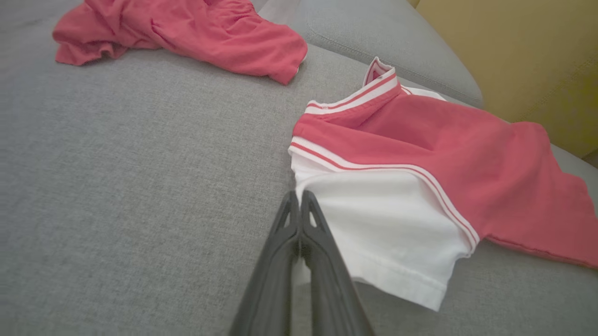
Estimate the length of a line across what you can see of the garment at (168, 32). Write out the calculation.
Real size ≈ 25.0 cm
Edge pixels: (58, 23), (306, 45)
Size in the image = √((306 - 58)² + (45 - 23)²) = 249 px
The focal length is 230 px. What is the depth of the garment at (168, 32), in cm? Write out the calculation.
Depth = focal length · real size / size in the image = 230 · 25.0 / 249 = 23.1 cm
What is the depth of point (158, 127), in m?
0.176
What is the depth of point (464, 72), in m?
0.642
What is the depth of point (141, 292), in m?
0.120
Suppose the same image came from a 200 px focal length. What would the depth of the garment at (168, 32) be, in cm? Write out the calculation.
Depth = focal length · real size / size in the image = 200 · 25.0 / 249 = 20.1 cm
